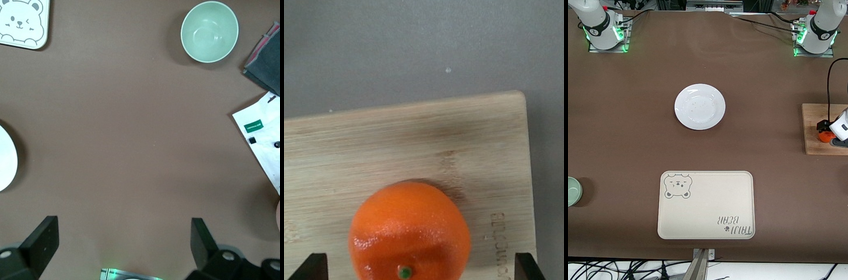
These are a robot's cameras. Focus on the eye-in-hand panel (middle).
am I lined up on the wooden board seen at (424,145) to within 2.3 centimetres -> no
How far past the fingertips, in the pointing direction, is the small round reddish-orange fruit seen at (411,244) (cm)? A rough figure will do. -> It's 1 centimetre.
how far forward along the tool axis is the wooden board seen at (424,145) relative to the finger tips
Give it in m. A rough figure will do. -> That'd be 0.06 metres.
